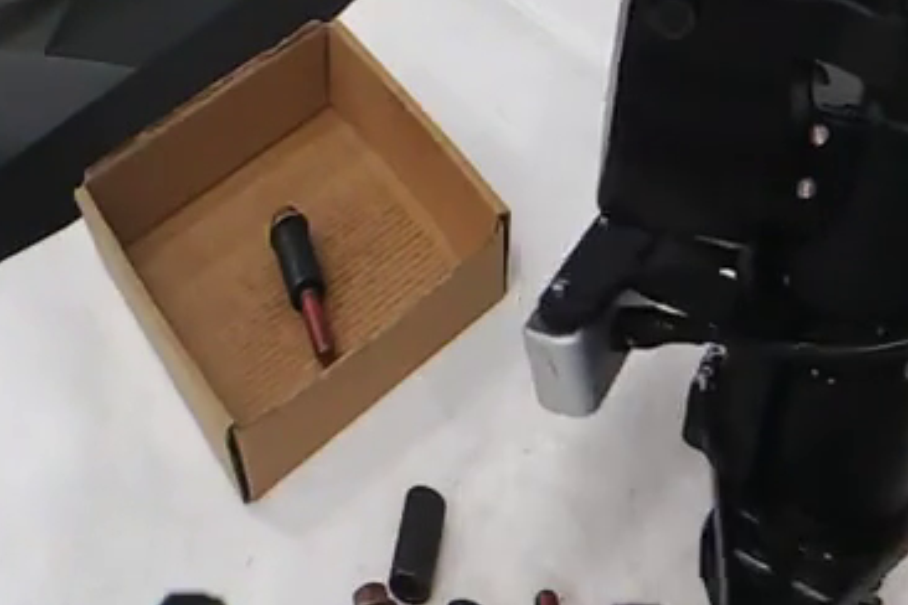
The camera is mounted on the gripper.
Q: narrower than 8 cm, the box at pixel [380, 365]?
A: no
